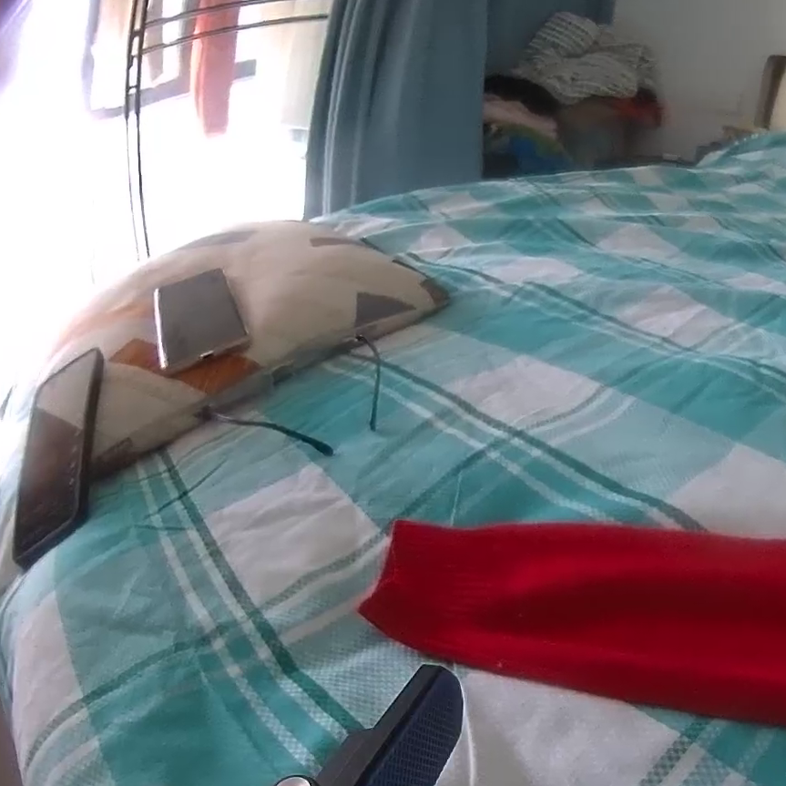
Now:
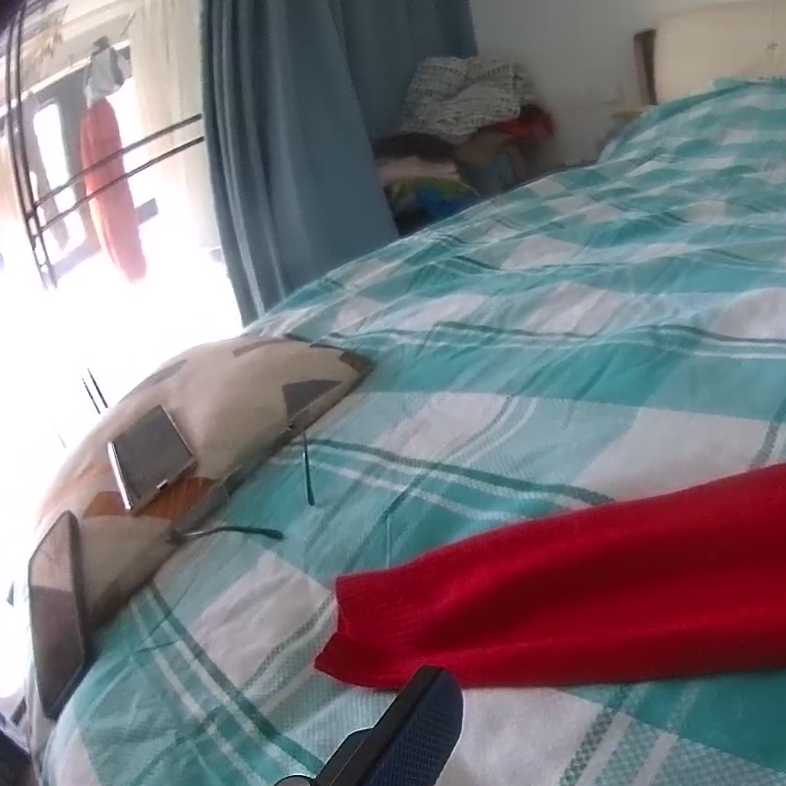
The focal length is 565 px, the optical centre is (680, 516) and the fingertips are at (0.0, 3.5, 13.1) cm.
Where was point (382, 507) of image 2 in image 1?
[454, 459]
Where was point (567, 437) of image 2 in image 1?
[662, 449]
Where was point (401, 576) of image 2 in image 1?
[468, 540]
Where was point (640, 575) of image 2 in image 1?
[725, 612]
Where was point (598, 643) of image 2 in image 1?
[676, 669]
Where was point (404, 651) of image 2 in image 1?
[462, 622]
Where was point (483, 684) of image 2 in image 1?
[549, 681]
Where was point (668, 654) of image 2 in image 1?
[741, 697]
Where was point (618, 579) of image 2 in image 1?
[703, 611]
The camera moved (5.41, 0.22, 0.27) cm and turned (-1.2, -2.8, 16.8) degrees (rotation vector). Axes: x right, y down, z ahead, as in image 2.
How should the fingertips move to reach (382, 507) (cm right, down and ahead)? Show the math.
In image 1: (454, 459)
Lens distortion: too large to triangulate
Depth by eye ≈ 27.6 cm
Right of the camera ≈ -16.2 cm
Down from the camera ≈ -0.5 cm
Offset = (right, down, depth) − fingertips = (-16.2, -0.5, 27.6) − (0.0, 3.5, 13.1) = (-16.2, -4.0, 14.5) cm
Between the fingers? no
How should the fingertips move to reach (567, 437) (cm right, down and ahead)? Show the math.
In image 1: (662, 449)
Lens distortion: small
With the camera's turn undone = (662, 449) rotated by (1.2, 2.8, -16.8) degrees = (669, 441)
Shift in x = 669 − 567 = 102 px
Pixels from centre = 669 − 680 = -11 px
Depth = (focal length × move right − pixels from centre × move ahead) / shift = (565 × 5.41 − (-11) × 0.27) / 102 = (3056.65 − (-2.97)) / 102 = 3059.62 / 102 = 30.0 cm
Right of the camera = (x − centre x) × depth / focal length = (567 − 680) × 30.0 / 565 = -6.0 cm
Down from the camera = (y − centre y) × depth / focal length = (437 − 516) × 30.0 / 565 = -4.2 cm
Offset = (right, down, depth) − fingertips = (-6.0, -4.2, 30.0) − (0.0, 3.5, 13.1) = (-6.0, -7.7, 16.9) cm
Between the fingers? no
